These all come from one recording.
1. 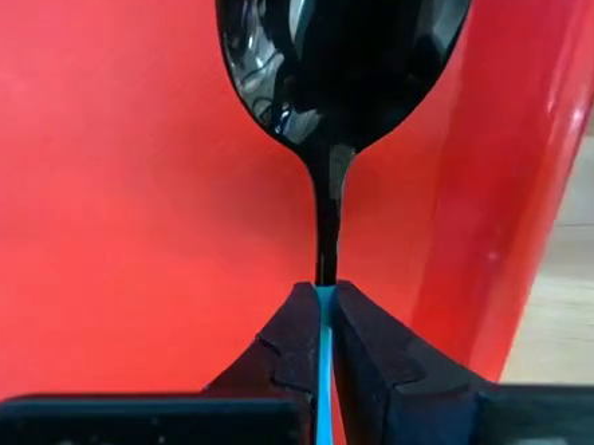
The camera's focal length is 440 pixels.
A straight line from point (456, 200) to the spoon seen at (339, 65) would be 0.059 metres long.
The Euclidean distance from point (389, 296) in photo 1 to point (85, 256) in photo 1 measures 0.102 metres.
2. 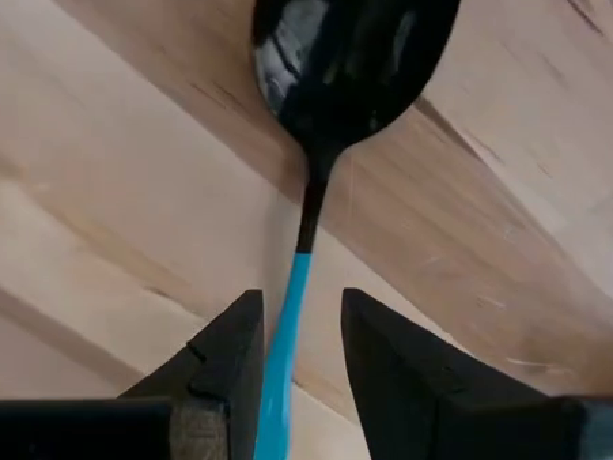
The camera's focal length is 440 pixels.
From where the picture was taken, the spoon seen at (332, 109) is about 0.115 metres away.
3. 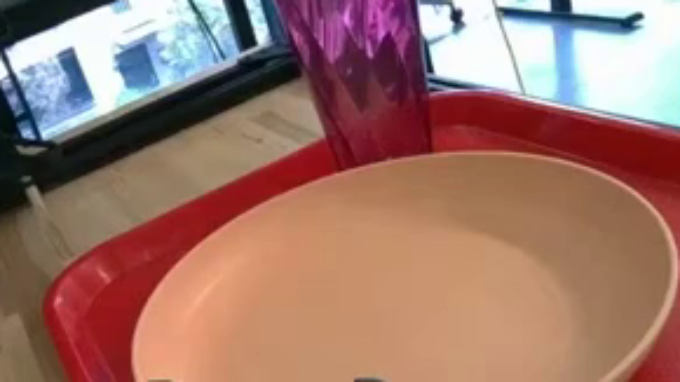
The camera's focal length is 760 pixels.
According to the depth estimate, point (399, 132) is 0.511 metres from the camera.
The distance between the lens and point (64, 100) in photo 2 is 0.114 metres.
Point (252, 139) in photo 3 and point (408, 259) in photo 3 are 0.297 metres apart.
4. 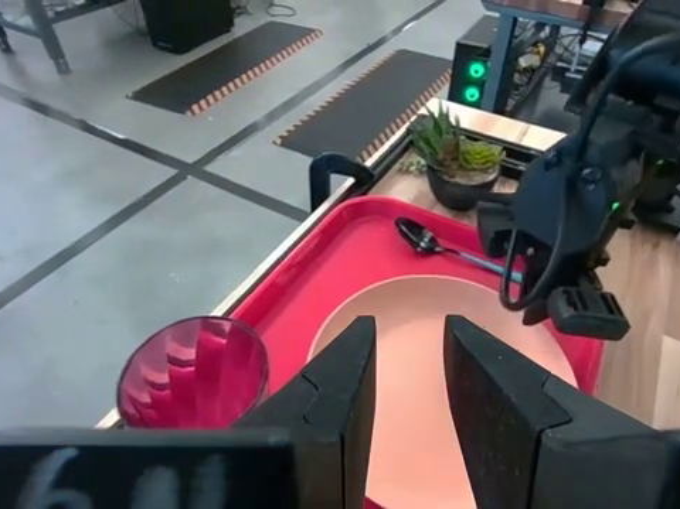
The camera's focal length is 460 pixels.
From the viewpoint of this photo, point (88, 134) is 2.484 metres away.
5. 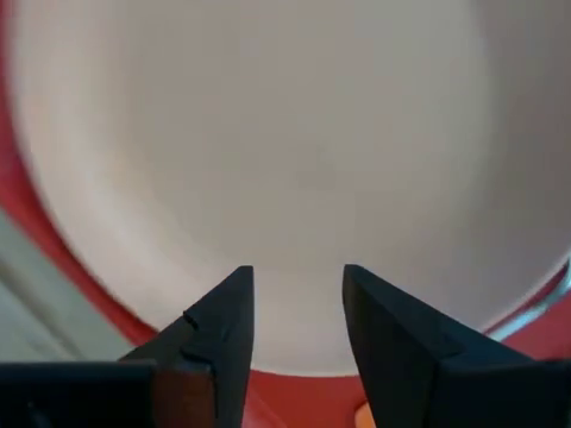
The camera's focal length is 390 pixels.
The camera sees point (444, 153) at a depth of 0.187 metres.
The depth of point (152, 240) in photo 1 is 0.139 metres.
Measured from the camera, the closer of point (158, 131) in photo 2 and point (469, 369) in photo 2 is point (469, 369) in photo 2.
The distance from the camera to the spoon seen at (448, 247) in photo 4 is 0.580 metres.
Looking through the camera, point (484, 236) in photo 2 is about 0.145 metres away.
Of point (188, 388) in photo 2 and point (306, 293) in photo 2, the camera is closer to point (188, 388) in photo 2.
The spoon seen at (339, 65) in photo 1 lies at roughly 0.080 metres from the camera.
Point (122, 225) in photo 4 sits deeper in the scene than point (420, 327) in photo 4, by 1.468 metres.
